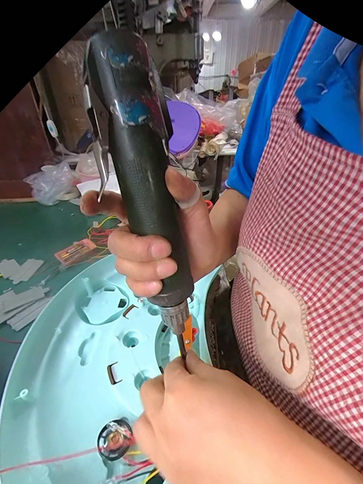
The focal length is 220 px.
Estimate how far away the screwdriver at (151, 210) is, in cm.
16.5
